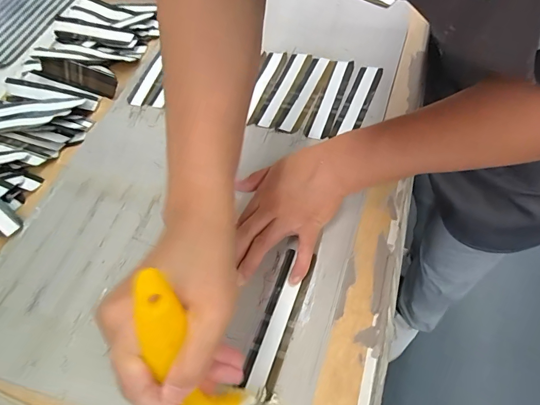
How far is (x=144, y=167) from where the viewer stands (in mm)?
473

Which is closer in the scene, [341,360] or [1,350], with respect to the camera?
[341,360]

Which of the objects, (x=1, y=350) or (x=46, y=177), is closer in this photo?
(x=1, y=350)

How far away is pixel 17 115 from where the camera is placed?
1.783ft

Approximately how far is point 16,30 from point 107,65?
22.9 centimetres

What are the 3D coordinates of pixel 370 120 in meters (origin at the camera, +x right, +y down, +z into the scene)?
(0.126, -0.100, 0.454)

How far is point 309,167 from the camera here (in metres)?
0.354

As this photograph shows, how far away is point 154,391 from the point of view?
21.1 centimetres

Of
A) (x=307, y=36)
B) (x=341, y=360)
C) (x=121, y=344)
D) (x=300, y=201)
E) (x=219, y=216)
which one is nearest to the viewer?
(x=121, y=344)

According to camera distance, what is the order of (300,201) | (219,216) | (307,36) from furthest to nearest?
(307,36), (300,201), (219,216)

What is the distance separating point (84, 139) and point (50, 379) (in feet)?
0.974

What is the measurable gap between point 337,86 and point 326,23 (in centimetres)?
15.1

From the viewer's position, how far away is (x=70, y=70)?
0.580 m

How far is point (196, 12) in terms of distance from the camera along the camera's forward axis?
10.74 inches

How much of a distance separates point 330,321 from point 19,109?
49.9cm

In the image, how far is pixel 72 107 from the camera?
52.7cm

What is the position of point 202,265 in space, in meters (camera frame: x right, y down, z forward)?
(-0.037, 0.037, 0.223)

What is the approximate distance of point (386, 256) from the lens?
13.83 inches

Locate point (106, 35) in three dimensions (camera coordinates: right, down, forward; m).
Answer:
(-0.240, -0.249, 0.616)

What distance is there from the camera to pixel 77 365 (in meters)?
0.353

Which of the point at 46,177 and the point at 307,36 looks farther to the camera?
the point at 307,36

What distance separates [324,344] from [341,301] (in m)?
0.042

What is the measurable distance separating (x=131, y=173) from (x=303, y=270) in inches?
9.78
